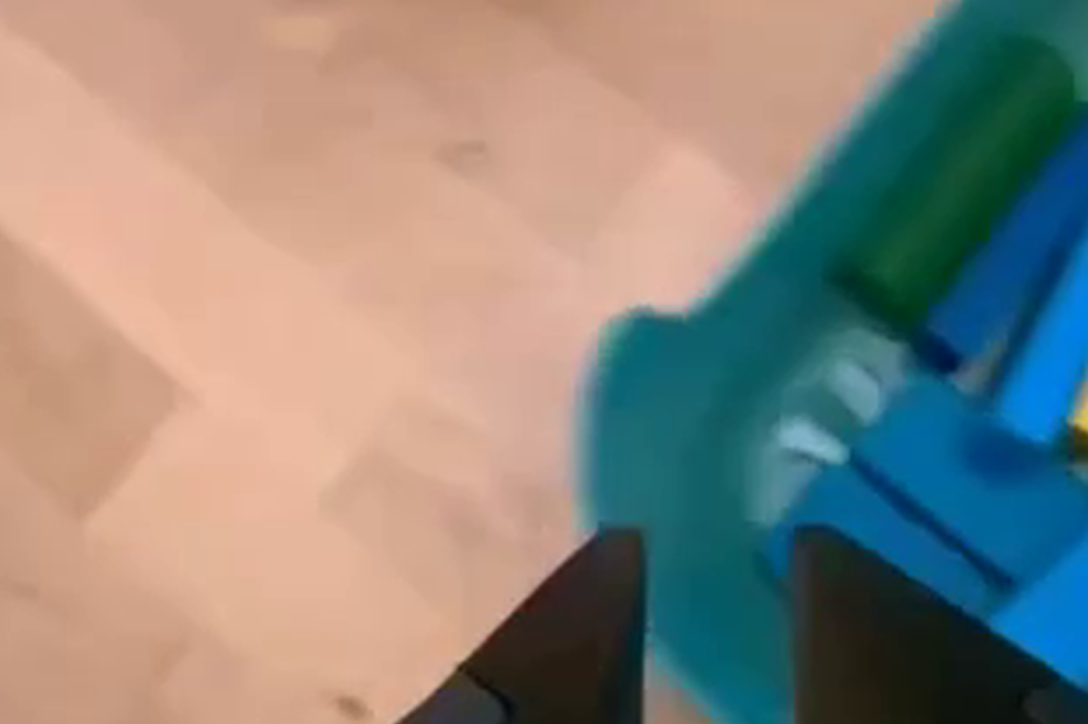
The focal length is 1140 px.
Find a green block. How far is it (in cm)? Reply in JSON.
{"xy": [1005, 124], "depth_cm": 27.9}
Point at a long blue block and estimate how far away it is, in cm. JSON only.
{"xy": [1012, 264], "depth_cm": 27.5}
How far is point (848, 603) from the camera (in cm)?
8.6
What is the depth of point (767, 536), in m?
0.29
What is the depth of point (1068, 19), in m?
0.30
